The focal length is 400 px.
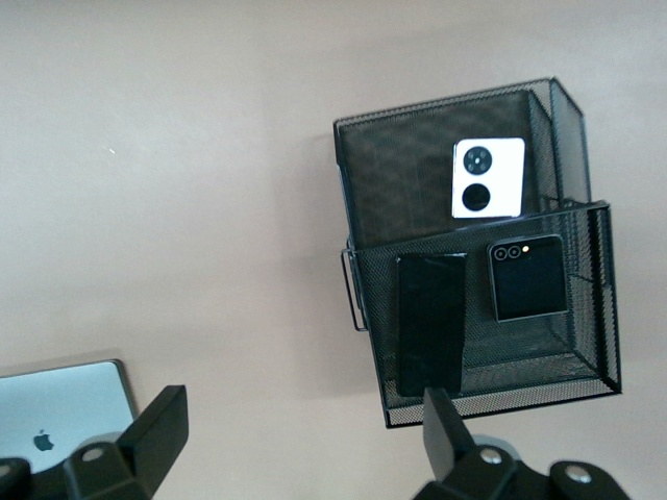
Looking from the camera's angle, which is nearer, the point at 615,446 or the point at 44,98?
the point at 44,98

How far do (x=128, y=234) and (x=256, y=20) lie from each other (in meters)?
0.33

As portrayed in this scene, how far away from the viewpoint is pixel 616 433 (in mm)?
582

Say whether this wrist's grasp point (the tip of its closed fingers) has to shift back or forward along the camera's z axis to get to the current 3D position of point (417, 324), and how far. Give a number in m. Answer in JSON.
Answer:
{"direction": "forward", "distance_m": 0.255}

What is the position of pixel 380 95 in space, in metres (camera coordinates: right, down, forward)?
(0.057, -0.198, 0.509)

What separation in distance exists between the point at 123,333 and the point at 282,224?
290mm

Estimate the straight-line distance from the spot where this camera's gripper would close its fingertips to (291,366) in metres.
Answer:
0.44

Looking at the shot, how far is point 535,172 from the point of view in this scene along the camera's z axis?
51.4 cm

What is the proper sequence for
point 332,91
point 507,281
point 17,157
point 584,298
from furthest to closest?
point 17,157, point 332,91, point 584,298, point 507,281

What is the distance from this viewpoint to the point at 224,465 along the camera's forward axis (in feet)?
2.04

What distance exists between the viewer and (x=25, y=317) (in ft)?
1.93

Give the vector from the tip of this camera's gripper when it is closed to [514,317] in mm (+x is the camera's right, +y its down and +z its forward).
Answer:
(193, 7, 247)

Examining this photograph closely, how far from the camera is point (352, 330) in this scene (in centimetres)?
57.2

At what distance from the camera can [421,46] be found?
496 mm

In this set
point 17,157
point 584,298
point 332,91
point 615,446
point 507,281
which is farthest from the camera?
point 615,446

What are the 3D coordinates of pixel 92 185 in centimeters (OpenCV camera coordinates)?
(-33.3, -9.0, 54.7)

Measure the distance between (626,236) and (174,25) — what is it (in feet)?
2.12

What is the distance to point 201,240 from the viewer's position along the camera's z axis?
55.5 cm

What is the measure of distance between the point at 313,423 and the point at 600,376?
0.38 m

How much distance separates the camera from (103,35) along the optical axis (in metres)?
0.51

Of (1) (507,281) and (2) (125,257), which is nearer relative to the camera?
(1) (507,281)

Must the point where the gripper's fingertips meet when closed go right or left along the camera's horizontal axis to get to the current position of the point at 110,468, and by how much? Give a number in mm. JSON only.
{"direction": "left", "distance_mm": 46}

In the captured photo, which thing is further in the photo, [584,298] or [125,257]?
[125,257]

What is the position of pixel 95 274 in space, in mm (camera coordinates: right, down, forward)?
(-343, 33, 571)

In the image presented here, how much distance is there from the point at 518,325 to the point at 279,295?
0.33 m

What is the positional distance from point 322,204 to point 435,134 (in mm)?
170

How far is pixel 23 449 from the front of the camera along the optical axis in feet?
2.03
